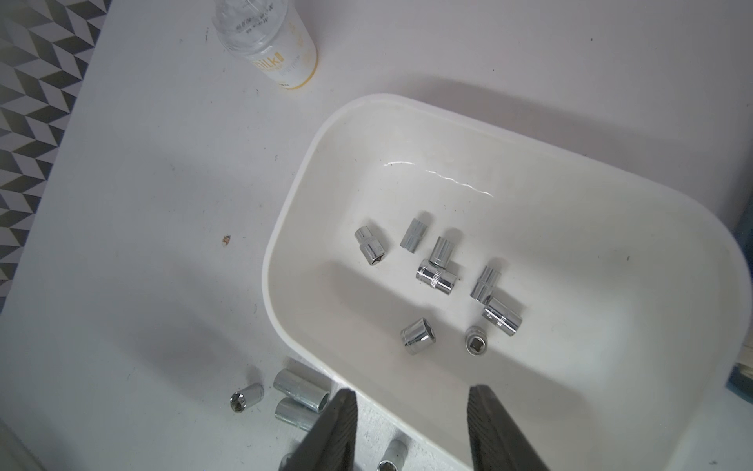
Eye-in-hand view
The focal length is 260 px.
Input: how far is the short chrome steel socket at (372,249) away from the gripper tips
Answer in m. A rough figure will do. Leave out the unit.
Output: 0.13
